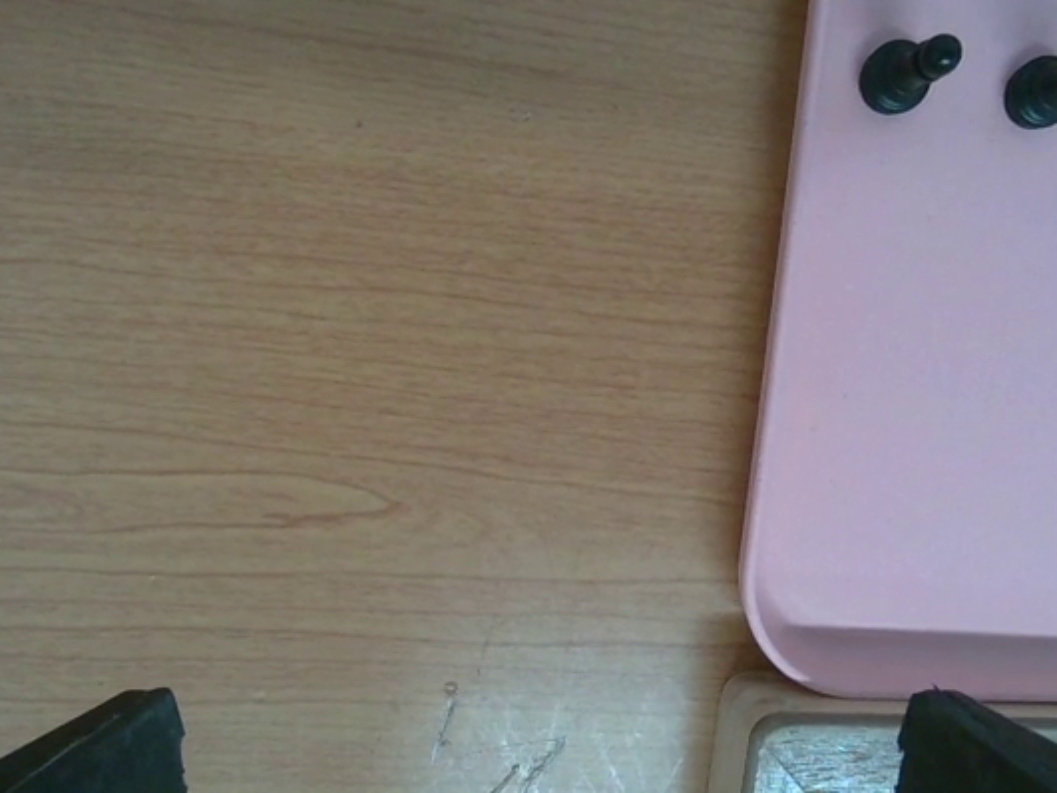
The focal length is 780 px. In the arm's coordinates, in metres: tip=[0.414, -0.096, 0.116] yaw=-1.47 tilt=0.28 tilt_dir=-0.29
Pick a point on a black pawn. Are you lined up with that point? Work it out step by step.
Black pawn: at (898, 74)
Going straight down, the gripper lands at: (497, 526)
Gap right in the image ~ 0.090 m
Gap up in the image ~ 0.104 m
Image right, in the arm's axes = (cos(yaw), sin(yaw)) = (cos(-1.47), sin(-1.47)) = (0.101, -0.995)
Image up, in the arm's axes = (-sin(yaw), cos(yaw)) = (0.995, 0.101)
Move = gap right * image right + gap up * image up = 0.090 * (0.101, -0.995) + 0.104 * (0.995, 0.101) = (0.113, -0.079) m
Goal = tip + move = (0.414, -0.096) + (0.113, -0.079) = (0.527, -0.175) m
Length of the move = sqrt(0.113**2 + (-0.079)**2) = 0.138 m
Lined up (within 0.02 m)? 0.138 >= 0.02, so no
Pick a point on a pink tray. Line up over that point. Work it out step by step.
Pink tray: at (966, 503)
Going straight down, the gripper lands at: (497, 526)
Gap right in the image ~ 0.123 m
Gap up in the image ~ 0.004 m
Image right, in the arm's axes = (cos(yaw), sin(yaw)) = (cos(-1.47), sin(-1.47)) = (0.101, -0.995)
Image up, in the arm's axes = (-sin(yaw), cos(yaw)) = (0.995, 0.101)
Move = gap right * image right + gap up * image up = 0.123 * (0.101, -0.995) + 0.004 * (0.995, 0.101) = (0.016, -0.122) m
Goal = tip + move = (0.414, -0.096) + (0.016, -0.122) = (0.430, -0.218) m
Length of the move = sqrt(0.016**2 + (-0.122)**2) = 0.123 m
Lined up before the move (within 0.02 m)? 0.123 >= 0.02, so no
